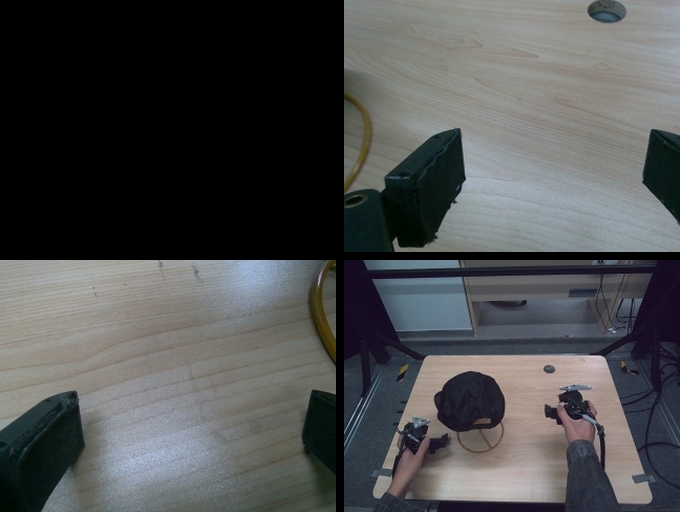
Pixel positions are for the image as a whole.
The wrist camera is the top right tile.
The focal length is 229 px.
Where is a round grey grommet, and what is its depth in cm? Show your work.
Pixel: (607, 11)
Endpoints: (588, 11), (625, 11)
Size in the image = 625 − 588 = 37 px
Actual size ≈ 5.0 cm
Depth = focal length × actual size / size in the image = 229 × 5.0 / 37 = 30.9 cm
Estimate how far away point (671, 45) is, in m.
0.268
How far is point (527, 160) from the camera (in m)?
0.210
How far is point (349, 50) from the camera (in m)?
0.295
